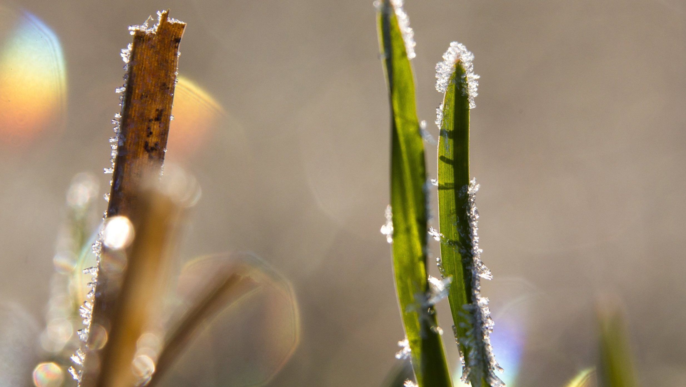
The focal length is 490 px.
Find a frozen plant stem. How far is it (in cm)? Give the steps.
Pixel: (145, 107)
Edges: (122, 214), (166, 11)
Size in the image = √((166 − 122)² + (214 − 11)²) = 208 px
Real size ≈ 2.1 cm
Distance from the camera = focal length × real size / size in the image = 490 × 2.1 / 208 = 4.9 cm
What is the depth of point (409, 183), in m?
0.04
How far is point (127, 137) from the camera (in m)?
0.05
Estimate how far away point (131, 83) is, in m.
0.05
